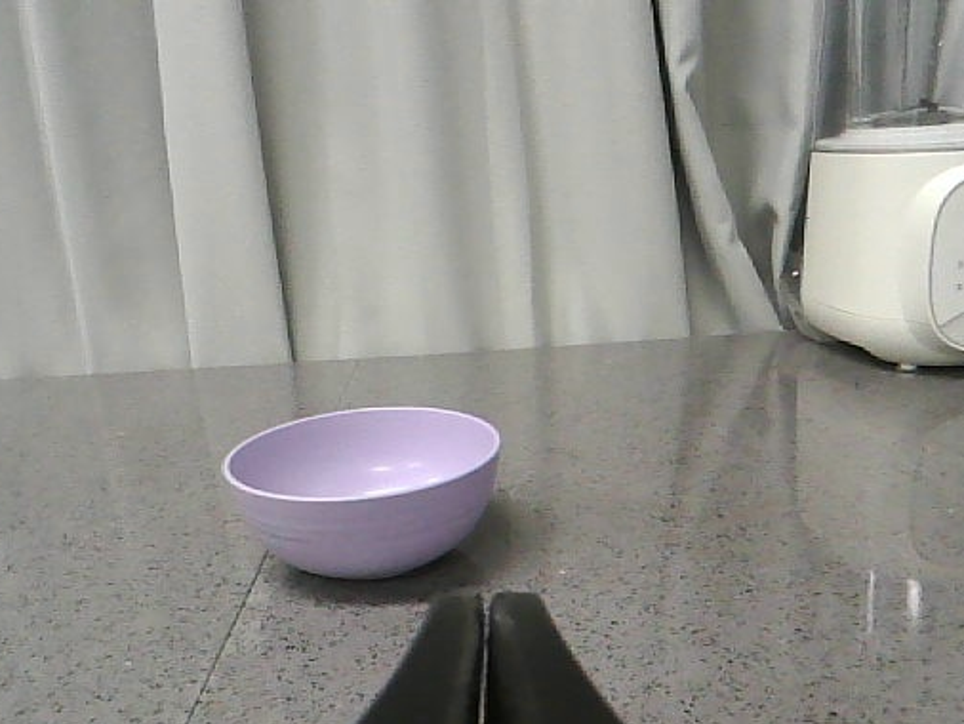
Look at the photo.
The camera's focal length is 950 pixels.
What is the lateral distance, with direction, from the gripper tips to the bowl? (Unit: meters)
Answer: 0.039 metres left
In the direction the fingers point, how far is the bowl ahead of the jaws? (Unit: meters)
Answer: 0.264 metres
